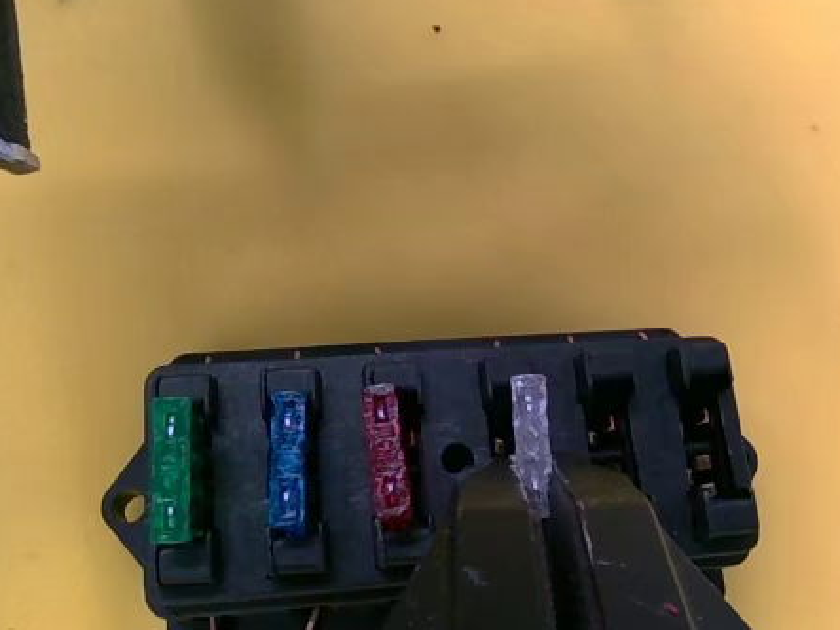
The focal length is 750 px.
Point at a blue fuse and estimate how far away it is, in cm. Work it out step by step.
Pixel: (287, 427)
Edges: (287, 535), (290, 391)
Span in the image = √((290 - 287)² + (535 - 391)²) = 144 px
Physical span ≈ 2.1 cm
Distance from the camera = focal length × physical span / span in the image = 750 × 2.1 / 144 = 10.9 cm
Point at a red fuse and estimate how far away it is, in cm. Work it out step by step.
Pixel: (383, 433)
Edges: (379, 386), (397, 531)
Span in the image = √((397 - 379)² + (531 - 386)²) = 146 px
Physical span ≈ 2.1 cm
Distance from the camera = focal length × physical span / span in the image = 750 × 2.1 / 146 = 10.8 cm
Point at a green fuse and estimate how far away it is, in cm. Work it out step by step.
Pixel: (177, 424)
Edges: (177, 397), (177, 543)
Span in the image = 543 - 397 = 146 px
Physical span ≈ 2.1 cm
Distance from the camera = focal length × physical span / span in the image = 750 × 2.1 / 146 = 10.8 cm
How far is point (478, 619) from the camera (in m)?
0.06
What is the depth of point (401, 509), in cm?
10.7
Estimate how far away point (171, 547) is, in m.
0.11
